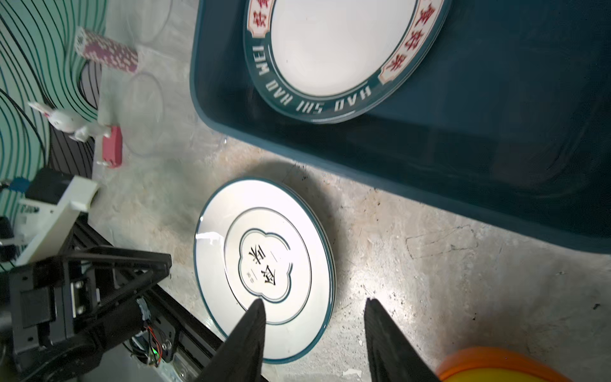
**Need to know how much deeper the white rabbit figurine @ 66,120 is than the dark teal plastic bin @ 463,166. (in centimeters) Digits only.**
16.9

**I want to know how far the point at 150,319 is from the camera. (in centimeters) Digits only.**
37.1

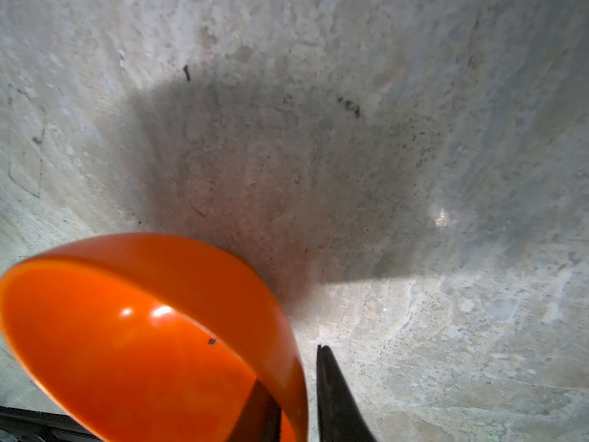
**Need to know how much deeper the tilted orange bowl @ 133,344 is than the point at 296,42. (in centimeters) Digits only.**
4.6

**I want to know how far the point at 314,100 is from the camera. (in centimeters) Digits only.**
8.3

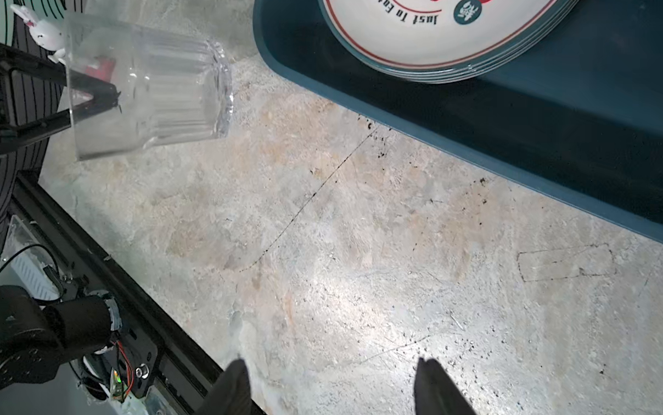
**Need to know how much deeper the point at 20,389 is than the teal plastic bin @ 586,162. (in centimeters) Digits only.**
35.5

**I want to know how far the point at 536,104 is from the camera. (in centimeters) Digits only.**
24.9

